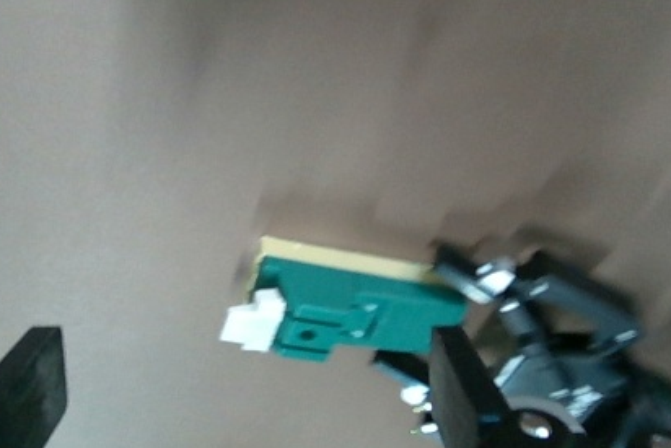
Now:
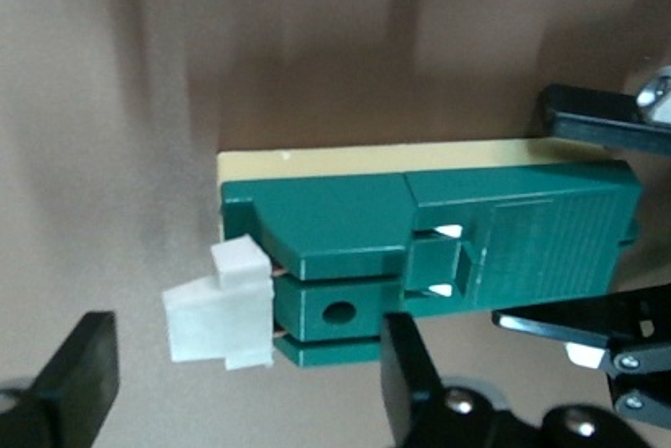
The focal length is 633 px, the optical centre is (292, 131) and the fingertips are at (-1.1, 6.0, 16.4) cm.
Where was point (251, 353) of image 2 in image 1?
[257, 344]
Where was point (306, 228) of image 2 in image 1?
[303, 291]
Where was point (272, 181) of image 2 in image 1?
[290, 261]
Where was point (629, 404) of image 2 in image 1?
[423, 431]
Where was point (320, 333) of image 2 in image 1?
[294, 342]
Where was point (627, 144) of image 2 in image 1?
[466, 287]
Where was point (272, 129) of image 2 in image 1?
[295, 230]
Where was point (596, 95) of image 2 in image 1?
[461, 258]
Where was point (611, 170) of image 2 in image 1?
[456, 297]
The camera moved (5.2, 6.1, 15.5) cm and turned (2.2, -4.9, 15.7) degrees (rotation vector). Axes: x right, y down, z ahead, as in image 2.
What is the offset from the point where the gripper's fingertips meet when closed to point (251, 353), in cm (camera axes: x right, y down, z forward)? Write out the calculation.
In image 1: (257, 344)
Lens distortion: small
Corrected for the turn = (257, 344) rotated by (-2.2, 4.9, -15.7) degrees = (374, 366)
Disparity in x = 374 - 251 = 123 px
Pixels from centre = 374 - 292 = 82 px
Depth = (focal length * move right - pixels from centre * move ahead) / disparity = (633 * 5.2 - 82 * 15.5) / 123 = (3291.6 - 1271) / 123 = 2020.6 / 123 = 16.4 cm
Right of the camera = (x - centre x) * depth / focal length = (251 - 292) * 16.4 / 633 = -1.1 cm
Down from the camera = (y - centre y) * depth / focal length = (353 - 131) * 16.4 / 633 = 5.8 cm
Offset = (right, down, depth) - fingertips = (-1.1, 5.8, 16.4) - (-1.1, 6.0, 16.4) = (0.0, -0.2, 0.0) cm
Would closing now pinch that exact spot? yes
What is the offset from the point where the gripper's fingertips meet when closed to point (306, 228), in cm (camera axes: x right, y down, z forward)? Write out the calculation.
In image 1: (303, 291)
Lens distortion: small
Corrected for the turn = (303, 291) rotated by (-2.2, 4.9, -15.7) degrees = (404, 302)
Disparity in x = 404 - 306 = 98 px
Pixels from centre = 404 - 292 = 112 px
Depth = (focal length * move right - pixels from centre * move ahead) / disparity = (633 * 5.2 - 112 * 15.5) / 98 = (3291.6 - 1736) / 98 = 1555.6 / 98 = 15.9 cm
Right of the camera = (x - centre x) * depth / focal length = (306 - 292) * 15.9 / 633 = 0.4 cm
Down from the camera = (y - centre y) * depth / focal length = (228 - 131) * 15.9 / 633 = 2.4 cm
Offset = (right, down, depth) - fingertips = (0.4, 2.4, 15.9) - (-1.1, 6.0, 16.4) = (1.5, -3.6, -0.5) cm
Would closing now pinch that exact spot? no
